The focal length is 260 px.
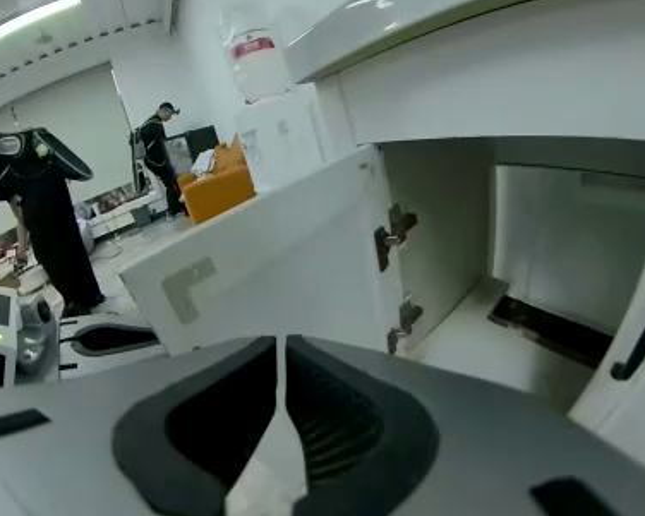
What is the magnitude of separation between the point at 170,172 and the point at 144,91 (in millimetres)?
1383

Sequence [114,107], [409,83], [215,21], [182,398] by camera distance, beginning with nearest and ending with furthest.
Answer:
1. [182,398]
2. [409,83]
3. [215,21]
4. [114,107]

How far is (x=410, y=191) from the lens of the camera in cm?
37.2

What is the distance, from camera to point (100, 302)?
145.3cm

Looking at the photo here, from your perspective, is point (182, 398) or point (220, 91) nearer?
point (182, 398)

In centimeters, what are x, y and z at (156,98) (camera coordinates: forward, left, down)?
(268.3, 224.6, -215.5)

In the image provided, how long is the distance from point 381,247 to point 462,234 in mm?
276

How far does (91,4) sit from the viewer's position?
1.29m

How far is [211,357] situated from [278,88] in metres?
1.21

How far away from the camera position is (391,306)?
1.340ft

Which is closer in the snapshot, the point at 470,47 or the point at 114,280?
the point at 470,47

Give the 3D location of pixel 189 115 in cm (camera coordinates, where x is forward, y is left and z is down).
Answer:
(298.2, 184.3, -197.7)

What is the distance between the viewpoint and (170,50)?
2500 millimetres

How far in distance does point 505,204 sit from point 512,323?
284 millimetres

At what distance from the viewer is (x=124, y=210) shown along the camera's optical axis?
303.5 cm

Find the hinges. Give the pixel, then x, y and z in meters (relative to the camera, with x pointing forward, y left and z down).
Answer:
[391, 234], at (0.349, -0.094, -0.031)

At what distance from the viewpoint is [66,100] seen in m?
2.12

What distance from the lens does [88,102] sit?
229.9 centimetres
